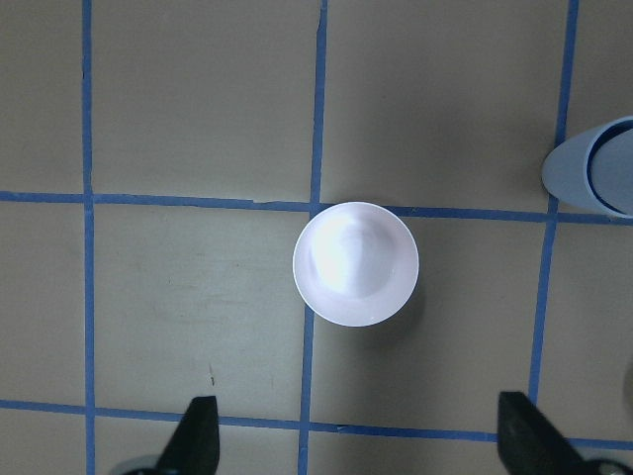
**Question:** How far is the point at (x=609, y=360) from where the picture was taken? Tell me briefly.
**Answer:** Roughly 47.1 cm from the viewpoint.

**Question:** Distance between the point at (x=572, y=405) and the point at (x=527, y=351) please
Tell me briefly.
**Answer:** Close to 7.6 cm.

**Question:** How much distance separates the camera from the point at (x=69, y=26)? Answer in a sentence.
**Answer:** The camera is 46.1 cm from the point at (x=69, y=26).

**Question:** Along the viewing direction, how far away is the point at (x=527, y=351)? Answer in a sentence.
**Answer:** I'd say 47.4 cm.

**Question:** Would you say the point at (x=110, y=272) sits under 20 cm away from the camera? Answer yes or no.
**Answer:** no

**Question:** Estimate depth: the point at (x=442, y=113). Answer in a sentence.
**Answer:** I'd estimate 45.1 cm.

